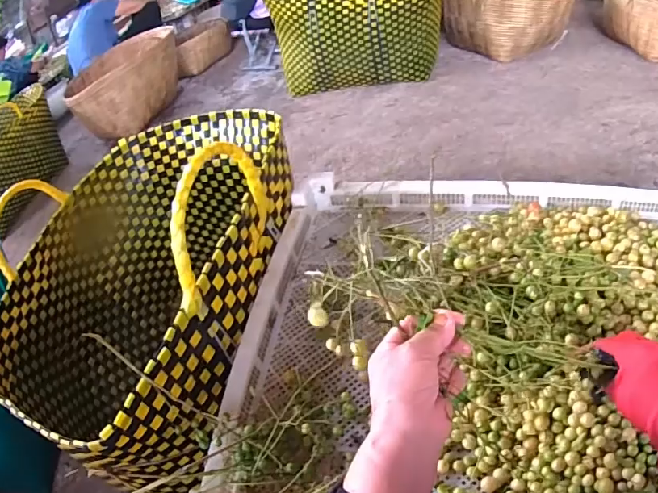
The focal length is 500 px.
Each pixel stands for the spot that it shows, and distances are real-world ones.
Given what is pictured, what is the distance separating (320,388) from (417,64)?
1.53 metres

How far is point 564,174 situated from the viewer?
129.3cm

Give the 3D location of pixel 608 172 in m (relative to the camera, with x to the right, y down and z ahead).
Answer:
(0.792, -0.242, 1.286)

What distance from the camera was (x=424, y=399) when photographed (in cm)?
34.3

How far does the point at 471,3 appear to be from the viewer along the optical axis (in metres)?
1.77

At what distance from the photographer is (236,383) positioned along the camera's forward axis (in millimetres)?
607

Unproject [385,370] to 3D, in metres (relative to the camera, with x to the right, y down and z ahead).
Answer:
(0.041, 0.092, 0.364)

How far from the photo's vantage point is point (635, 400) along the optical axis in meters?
0.34

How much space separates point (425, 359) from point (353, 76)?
1754 mm

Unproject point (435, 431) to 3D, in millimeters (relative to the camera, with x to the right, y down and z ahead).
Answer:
(73, 133, 336)

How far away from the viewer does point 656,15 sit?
160.3 centimetres

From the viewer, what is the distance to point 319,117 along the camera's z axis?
194.1cm

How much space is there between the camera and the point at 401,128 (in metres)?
1.68

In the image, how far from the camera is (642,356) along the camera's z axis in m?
0.35
